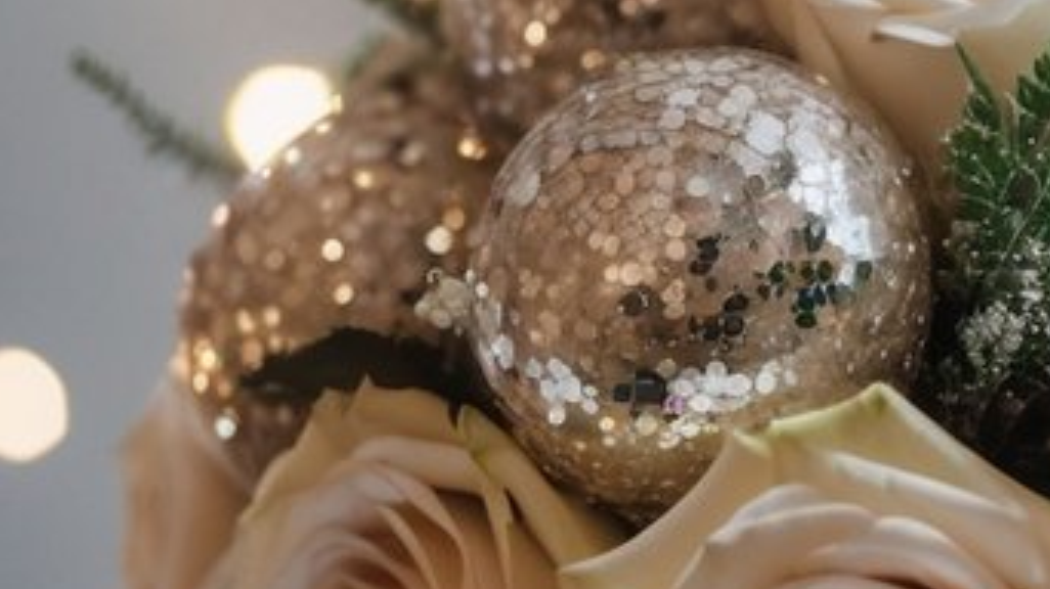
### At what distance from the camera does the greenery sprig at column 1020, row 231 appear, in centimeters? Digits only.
58.7

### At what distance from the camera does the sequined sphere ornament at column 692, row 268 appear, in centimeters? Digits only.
57.8

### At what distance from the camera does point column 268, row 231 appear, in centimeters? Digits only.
64.1

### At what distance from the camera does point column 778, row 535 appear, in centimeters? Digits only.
55.9

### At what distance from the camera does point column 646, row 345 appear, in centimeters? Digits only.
58.0

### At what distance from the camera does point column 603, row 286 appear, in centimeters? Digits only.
58.0

